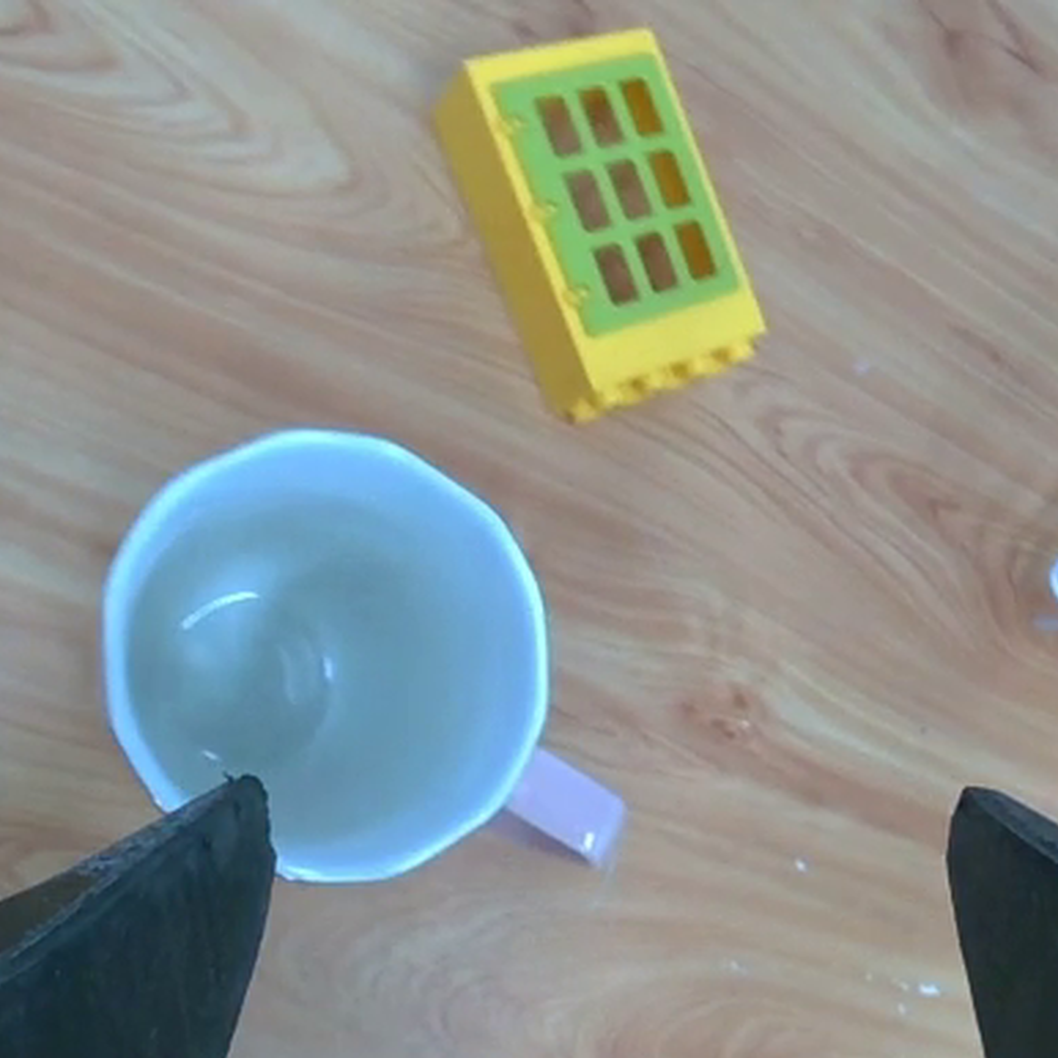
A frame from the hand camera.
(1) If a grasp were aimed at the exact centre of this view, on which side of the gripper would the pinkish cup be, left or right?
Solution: left
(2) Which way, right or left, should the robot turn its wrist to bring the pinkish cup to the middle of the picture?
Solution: left
